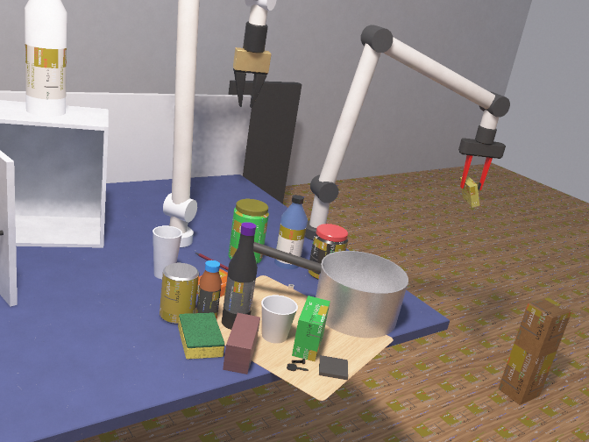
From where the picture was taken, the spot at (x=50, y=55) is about 1.37m away.
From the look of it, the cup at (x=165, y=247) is 1.40m from the camera.
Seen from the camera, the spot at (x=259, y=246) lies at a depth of 1.36m.
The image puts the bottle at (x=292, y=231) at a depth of 1.55m.
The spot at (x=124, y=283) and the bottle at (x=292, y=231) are 0.43m apart.
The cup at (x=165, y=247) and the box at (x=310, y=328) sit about 0.41m from each other.
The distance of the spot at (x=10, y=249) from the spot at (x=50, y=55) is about 0.46m.
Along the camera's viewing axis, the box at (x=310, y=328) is 1.21m out.
